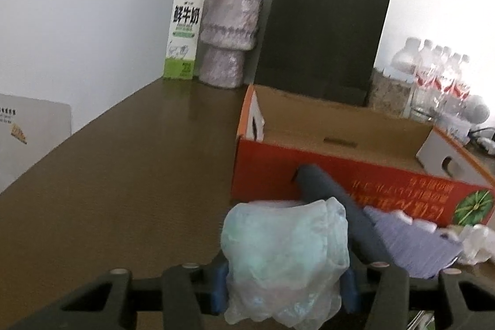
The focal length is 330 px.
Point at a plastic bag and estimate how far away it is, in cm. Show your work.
Position in the image: (288, 257)
Edge pixels: (229, 270), (348, 263)
Size in the image = √((348 - 229)² + (270 - 263)²) = 119 px
Real size ≈ 4.5 cm
Distance = focal length × real size / size in the image = 330 × 4.5 / 119 = 12.5 cm
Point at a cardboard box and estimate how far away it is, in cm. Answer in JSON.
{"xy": [460, 187], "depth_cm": 34.4}
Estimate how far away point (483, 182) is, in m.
0.39
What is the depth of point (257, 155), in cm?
31.6
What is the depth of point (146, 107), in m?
0.54
